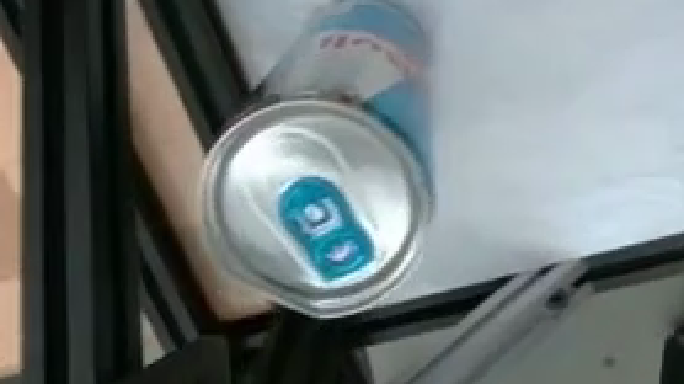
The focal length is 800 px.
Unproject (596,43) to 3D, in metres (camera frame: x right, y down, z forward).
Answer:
(0.095, -0.055, 0.295)

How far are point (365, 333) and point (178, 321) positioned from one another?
8.1 cm

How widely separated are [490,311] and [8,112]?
215mm

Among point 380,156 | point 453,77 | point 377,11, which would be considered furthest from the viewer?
point 453,77

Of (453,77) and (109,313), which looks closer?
(109,313)

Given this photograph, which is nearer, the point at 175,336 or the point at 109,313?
the point at 109,313

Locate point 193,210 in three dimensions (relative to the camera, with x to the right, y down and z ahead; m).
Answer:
(-0.062, 0.008, 0.336)

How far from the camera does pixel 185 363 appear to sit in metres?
0.094

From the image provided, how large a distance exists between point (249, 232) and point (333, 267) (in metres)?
0.021

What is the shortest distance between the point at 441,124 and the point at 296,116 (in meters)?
0.148

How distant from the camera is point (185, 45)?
301 mm

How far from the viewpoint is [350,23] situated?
0.250 meters

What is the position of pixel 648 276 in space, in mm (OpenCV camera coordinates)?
(131, 36, 334)

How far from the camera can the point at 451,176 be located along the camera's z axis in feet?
1.071

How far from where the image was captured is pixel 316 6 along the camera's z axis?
30.3 cm

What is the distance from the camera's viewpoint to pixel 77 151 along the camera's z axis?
0.194 metres

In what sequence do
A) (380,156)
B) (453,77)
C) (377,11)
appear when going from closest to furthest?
(380,156) → (377,11) → (453,77)

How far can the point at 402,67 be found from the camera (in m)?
0.221

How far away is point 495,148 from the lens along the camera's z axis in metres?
0.319

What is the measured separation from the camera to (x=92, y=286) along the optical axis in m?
0.180

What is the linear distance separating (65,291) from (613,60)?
21.3cm

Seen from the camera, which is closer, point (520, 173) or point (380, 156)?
point (380, 156)

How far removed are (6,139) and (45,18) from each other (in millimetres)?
145
